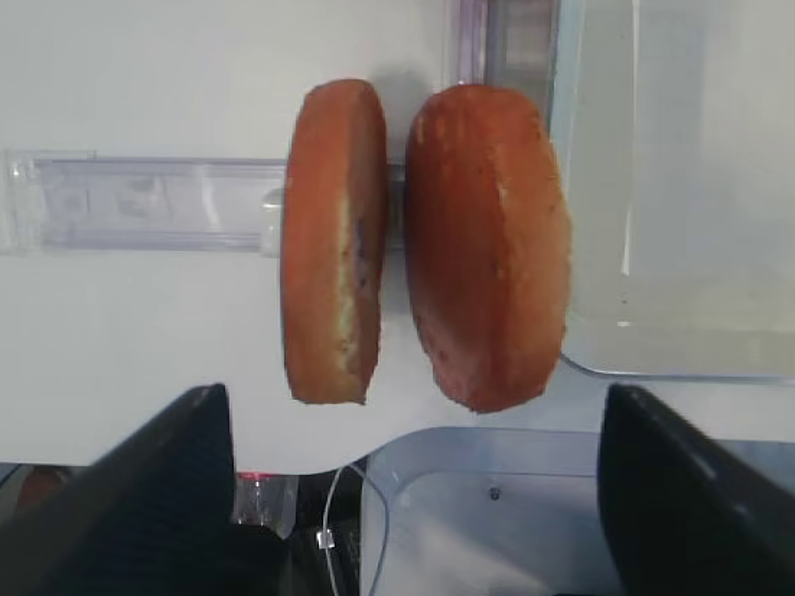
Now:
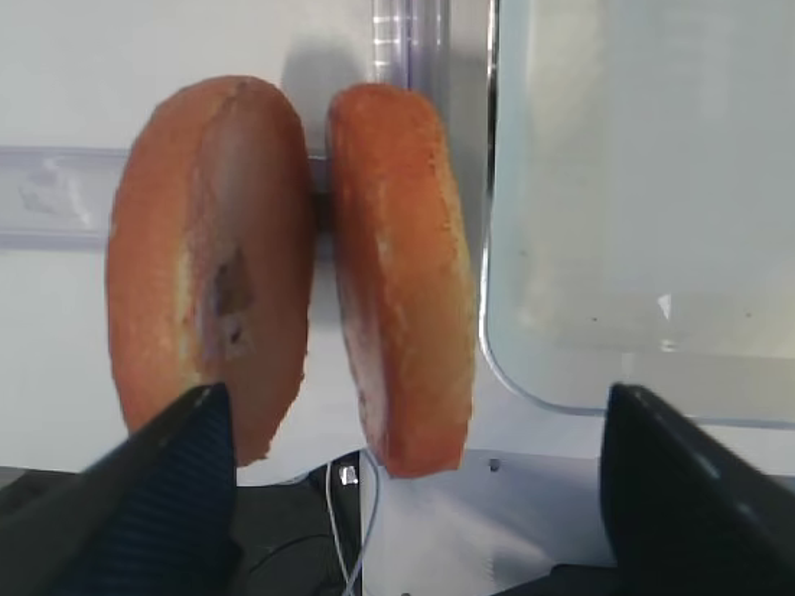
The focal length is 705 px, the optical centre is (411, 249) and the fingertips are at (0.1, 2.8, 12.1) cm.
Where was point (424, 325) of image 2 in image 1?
[535, 254]
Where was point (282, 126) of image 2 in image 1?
[378, 127]
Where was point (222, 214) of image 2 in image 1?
[358, 180]
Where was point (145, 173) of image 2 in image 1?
[313, 137]
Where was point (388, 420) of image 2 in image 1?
[492, 346]
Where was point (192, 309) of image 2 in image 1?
[349, 244]
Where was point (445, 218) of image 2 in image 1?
[550, 171]
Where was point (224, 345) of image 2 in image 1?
[360, 284]
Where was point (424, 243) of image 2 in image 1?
[534, 190]
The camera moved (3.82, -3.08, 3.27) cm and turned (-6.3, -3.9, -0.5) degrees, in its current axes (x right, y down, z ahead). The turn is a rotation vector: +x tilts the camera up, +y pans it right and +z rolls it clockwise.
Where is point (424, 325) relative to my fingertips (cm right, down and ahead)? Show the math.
In image 1: (535, 254)
Lens distortion: small
Without the rotation = (535, 254) rotated by (6.3, 3.9, 0.5) degrees = (586, 177)
Shift in x = 586 - 424 = 162 px
Pixels from centre = 586 - 411 = 175 px
Depth = (focal length × move right - pixels from centre × move ahead) / shift = (705 × 3.82 - 175 × 3.27) / 162 = (2693.1 - 572.25) / 162 = 2120.85 / 162 = 13.1 cm
Right of the camera = (x - centre x) × depth / focal length = (424 - 411) × 13.1 / 705 = 0.2 cm
Down from the camera = (y - centre y) × depth / focal length = (325 - 249) × 13.1 / 705 = 1.4 cm
Offset = (right, down, depth) - fingertips = (0.2, 1.4, 13.1) - (0.1, 2.8, 12.1) = (0.1, -1.4, 1.0) cm
Would closing now pinch that exact spot? maybe
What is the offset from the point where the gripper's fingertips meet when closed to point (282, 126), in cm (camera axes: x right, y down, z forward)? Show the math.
In image 1: (378, 127)
Lens distortion: small
Without the rotation = (378, 127) rotated by (6.3, 3.9, 0.5) degrees = (427, 45)
Shift in x = 427 - 282 = 145 px
Pixels from centre = 427 - 411 = 16 px
Depth = (focal length × move right - pixels from centre × move ahead) / shift = (705 × 3.82 - 16 × 3.27) / 145 = (2693.1 - 52.32) / 145 = 2640.78 / 145 = 18.2 cm
Right of the camera = (x - centre x) × depth / focal length = (282 - 411) × 18.2 / 705 = -3.3 cm
Down from the camera = (y - centre y) × depth / focal length = (126 - 249) × 18.2 / 705 = -3.2 cm
Offset = (right, down, depth) - fingertips = (-3.3, -3.2, 18.2) - (0.1, 2.8, 12.1) = (-3.4, -6.0, 6.1) cm
Would closing now pinch that exact spot? no
